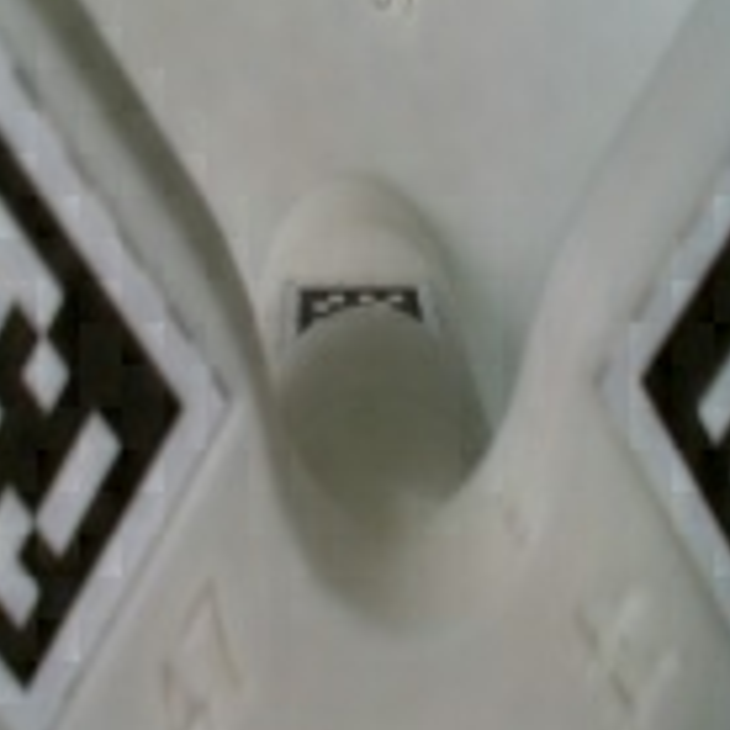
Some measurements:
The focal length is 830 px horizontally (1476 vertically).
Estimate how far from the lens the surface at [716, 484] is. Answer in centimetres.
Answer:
Maybe 6.9cm.
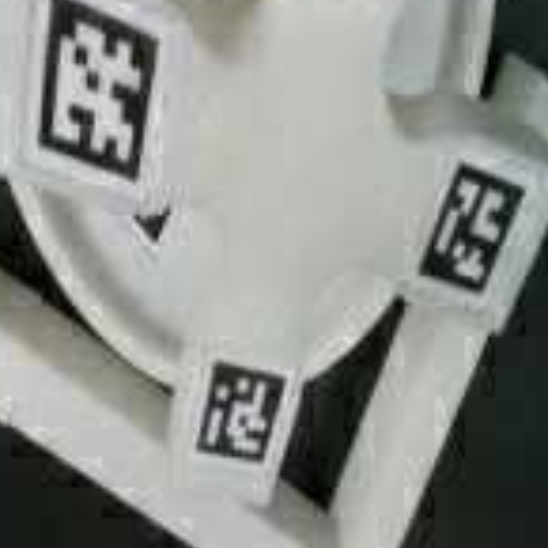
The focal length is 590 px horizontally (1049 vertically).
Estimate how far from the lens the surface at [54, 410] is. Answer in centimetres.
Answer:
Maybe 23.5cm.
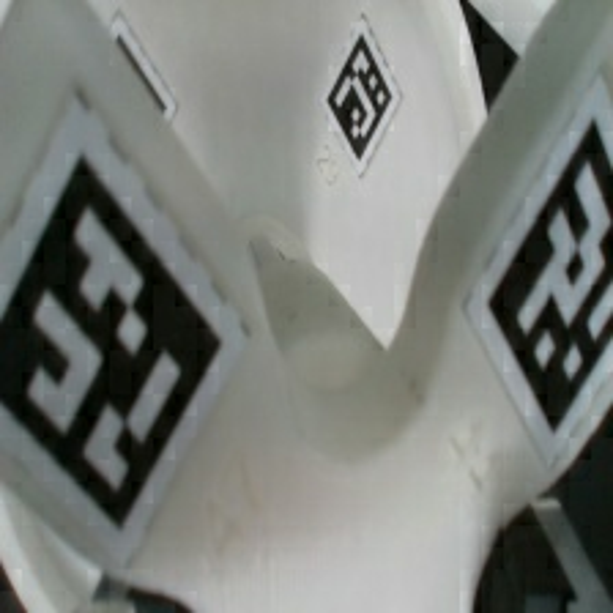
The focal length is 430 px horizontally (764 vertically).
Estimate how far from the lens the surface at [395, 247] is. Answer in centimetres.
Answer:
Maybe 18.8cm.
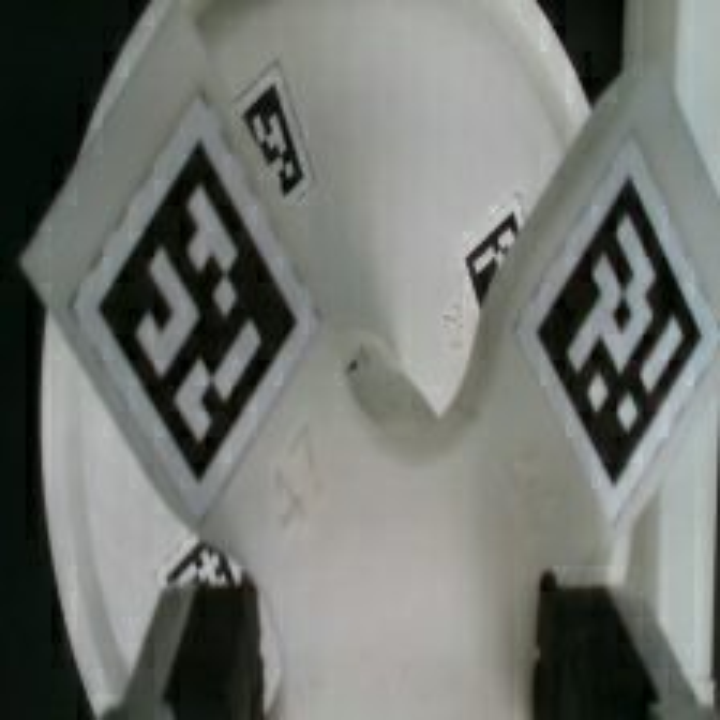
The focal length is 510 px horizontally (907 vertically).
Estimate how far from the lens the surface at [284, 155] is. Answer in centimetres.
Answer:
Maybe 17.4cm.
